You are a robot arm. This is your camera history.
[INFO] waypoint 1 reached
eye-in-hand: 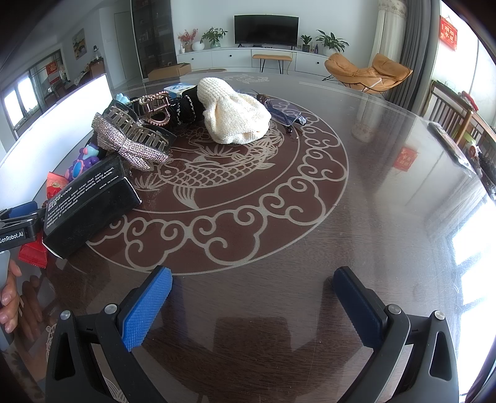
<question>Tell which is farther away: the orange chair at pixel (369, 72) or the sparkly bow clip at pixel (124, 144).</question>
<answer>The orange chair.</answer>
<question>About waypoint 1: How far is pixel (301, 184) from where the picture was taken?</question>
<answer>Roughly 16 centimetres.</answer>
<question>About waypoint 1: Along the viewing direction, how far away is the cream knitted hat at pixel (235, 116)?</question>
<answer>Roughly 16 centimetres.</answer>
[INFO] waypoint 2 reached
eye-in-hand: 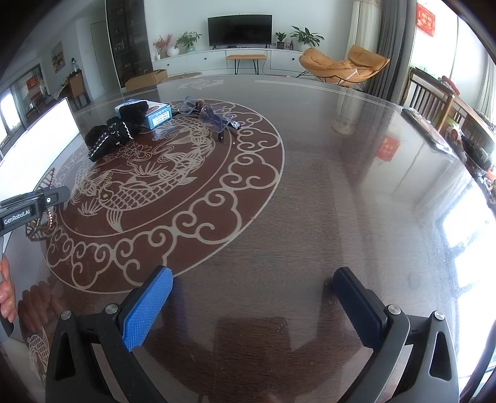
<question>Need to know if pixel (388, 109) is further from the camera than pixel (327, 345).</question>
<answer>Yes.</answer>
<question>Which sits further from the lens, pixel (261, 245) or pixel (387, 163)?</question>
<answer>Pixel (387, 163).</answer>
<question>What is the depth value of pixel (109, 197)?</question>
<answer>Roughly 15 centimetres.</answer>
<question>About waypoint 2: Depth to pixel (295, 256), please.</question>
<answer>Roughly 12 centimetres.</answer>
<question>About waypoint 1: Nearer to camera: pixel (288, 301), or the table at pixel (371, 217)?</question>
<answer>Pixel (288, 301).</answer>
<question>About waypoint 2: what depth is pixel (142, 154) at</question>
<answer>Roughly 19 centimetres.</answer>
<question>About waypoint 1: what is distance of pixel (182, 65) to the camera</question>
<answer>Roughly 206 centimetres.</answer>
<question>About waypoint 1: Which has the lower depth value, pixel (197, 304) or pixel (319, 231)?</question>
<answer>Pixel (197, 304).</answer>
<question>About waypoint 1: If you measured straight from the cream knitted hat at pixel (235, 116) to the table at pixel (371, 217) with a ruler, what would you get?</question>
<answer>Roughly 15 centimetres.</answer>
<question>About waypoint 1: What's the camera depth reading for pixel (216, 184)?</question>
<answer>Roughly 16 centimetres.</answer>
